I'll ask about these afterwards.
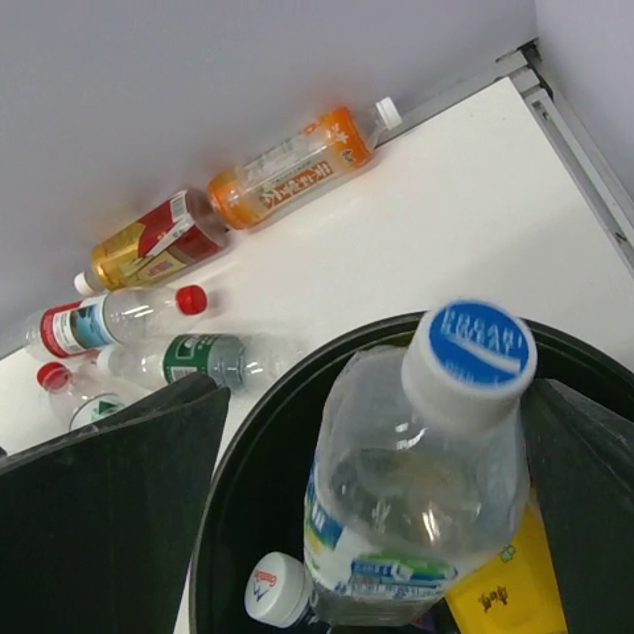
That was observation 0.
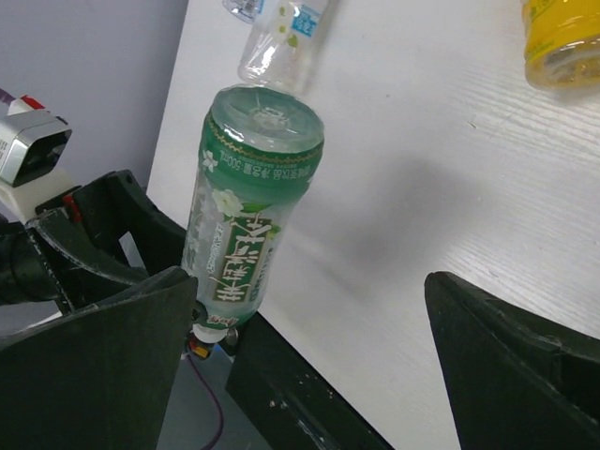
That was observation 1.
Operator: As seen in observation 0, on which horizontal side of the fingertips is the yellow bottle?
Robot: right
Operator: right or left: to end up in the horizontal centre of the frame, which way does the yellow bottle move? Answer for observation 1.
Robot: left
